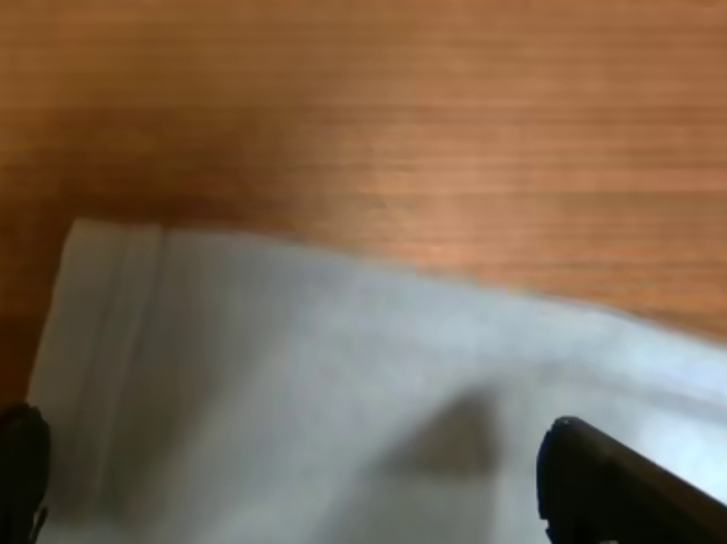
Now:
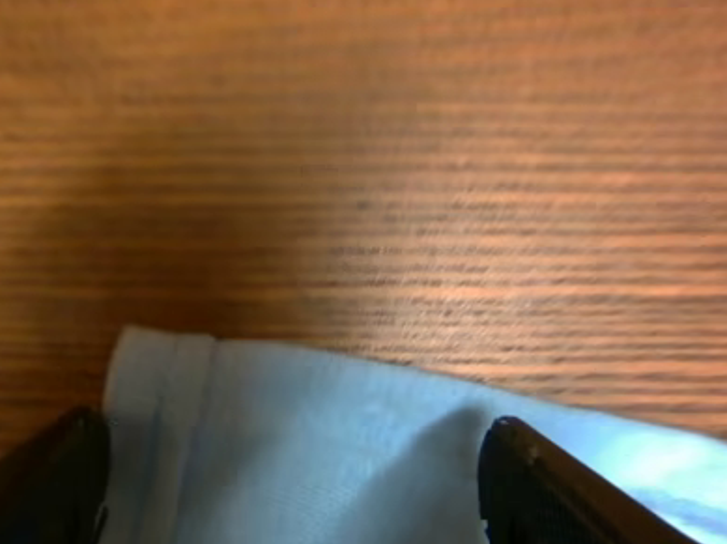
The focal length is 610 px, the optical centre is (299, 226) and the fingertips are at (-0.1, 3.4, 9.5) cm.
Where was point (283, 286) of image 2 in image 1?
[253, 172]
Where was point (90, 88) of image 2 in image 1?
out of view
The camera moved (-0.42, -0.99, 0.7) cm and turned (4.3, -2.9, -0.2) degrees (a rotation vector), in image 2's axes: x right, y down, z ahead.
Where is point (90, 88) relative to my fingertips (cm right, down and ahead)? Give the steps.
Same point in image 1: out of view, so can't triangulate
Estimated depth ≈ 11.6 cm
Right of the camera = (x − centre x) × depth / focal length = (90 − 299) × 11.6 / 610 = -4.0 cm
Down from the camera = (y − centre y) × depth / focal length = (88 − 226) × 11.6 / 610 = -2.6 cm
From the fingertips = (right, down, depth) − fingertips = (-4.0, -2.6, 11.6) − (-0.1, 3.4, 9.5) = (-3.9, -6.0, 2.1) cm
Would the fingertips close on that exact spot? no
